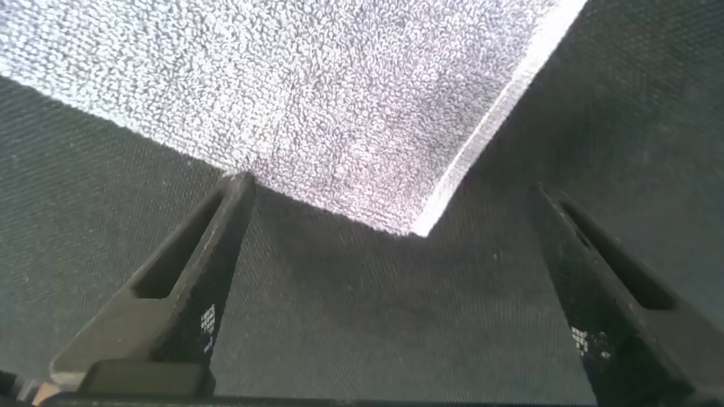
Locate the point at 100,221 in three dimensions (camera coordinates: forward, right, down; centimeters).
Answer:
(14.2, -10.1, 0.5)

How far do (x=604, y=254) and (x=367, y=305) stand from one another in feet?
0.320

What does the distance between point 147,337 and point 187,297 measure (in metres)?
0.011

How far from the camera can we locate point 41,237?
0.480 ft

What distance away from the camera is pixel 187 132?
0.114m

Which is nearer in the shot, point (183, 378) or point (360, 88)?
point (183, 378)

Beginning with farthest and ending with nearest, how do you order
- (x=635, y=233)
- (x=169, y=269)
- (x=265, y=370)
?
1. (x=265, y=370)
2. (x=635, y=233)
3. (x=169, y=269)

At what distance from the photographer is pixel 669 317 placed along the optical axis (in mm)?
75

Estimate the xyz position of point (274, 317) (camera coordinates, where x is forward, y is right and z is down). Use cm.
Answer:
(16.9, -3.9, 5.0)

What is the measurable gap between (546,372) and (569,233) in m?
0.124

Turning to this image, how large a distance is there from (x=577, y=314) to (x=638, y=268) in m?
0.019

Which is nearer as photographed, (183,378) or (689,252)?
(183,378)

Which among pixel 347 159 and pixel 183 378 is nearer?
pixel 183 378

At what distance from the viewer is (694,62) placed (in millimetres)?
109

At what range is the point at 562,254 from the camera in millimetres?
103

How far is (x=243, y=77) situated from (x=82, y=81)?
0.047 m

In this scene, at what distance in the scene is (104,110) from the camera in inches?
4.33

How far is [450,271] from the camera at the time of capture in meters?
0.152

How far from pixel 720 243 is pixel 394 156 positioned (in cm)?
13.5

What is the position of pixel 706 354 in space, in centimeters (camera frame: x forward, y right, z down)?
(6.8, 6.5, 2.8)

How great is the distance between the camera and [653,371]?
70 millimetres

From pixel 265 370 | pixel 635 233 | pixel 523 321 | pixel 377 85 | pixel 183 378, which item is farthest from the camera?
pixel 265 370

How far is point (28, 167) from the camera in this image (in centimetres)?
13.0
